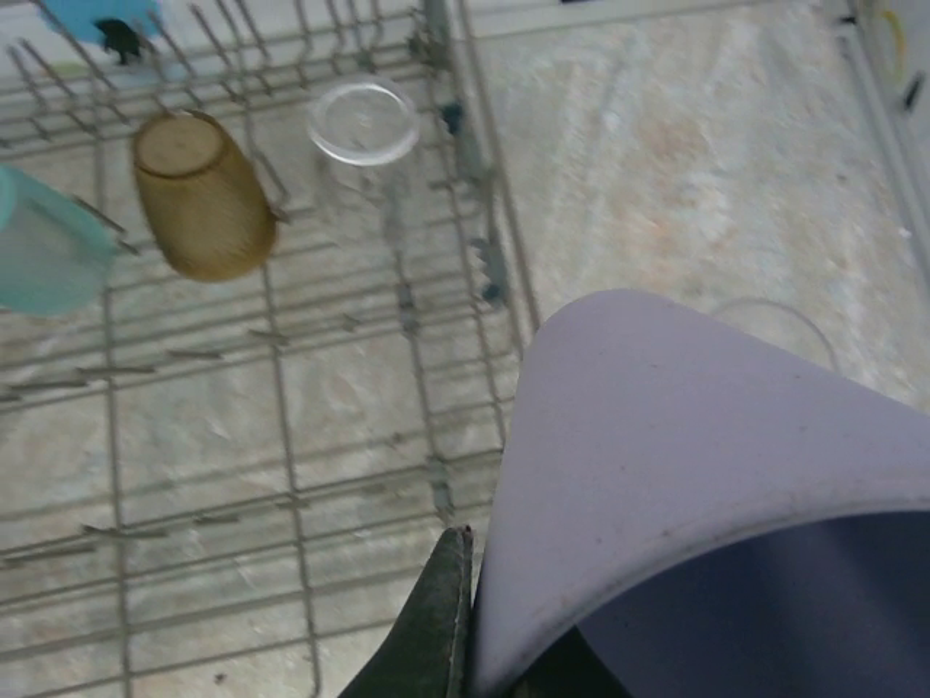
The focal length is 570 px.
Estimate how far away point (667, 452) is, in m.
0.071
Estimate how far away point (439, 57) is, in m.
0.409
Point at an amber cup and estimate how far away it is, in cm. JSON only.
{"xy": [205, 204], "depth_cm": 30.2}
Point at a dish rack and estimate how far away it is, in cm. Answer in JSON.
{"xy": [240, 458], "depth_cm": 38.3}
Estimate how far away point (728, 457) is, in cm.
6.5
